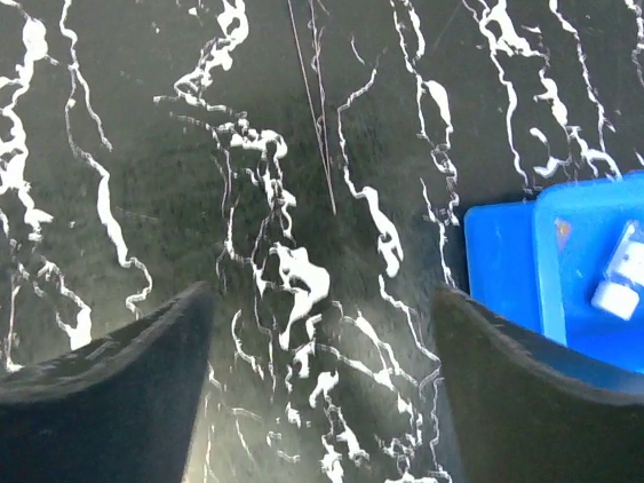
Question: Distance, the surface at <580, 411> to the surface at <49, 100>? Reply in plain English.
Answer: 28 cm

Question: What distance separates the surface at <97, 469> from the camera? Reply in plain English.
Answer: About 7 cm from the camera.

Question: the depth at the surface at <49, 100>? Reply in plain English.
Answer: 24 cm.

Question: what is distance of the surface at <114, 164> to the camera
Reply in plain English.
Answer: The camera is 25 cm from the surface at <114, 164>.

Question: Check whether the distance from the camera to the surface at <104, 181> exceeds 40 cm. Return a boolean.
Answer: false

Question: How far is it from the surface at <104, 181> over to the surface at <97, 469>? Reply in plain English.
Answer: 20 cm or so.

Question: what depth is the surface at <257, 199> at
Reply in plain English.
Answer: The surface at <257, 199> sits about 25 cm away.

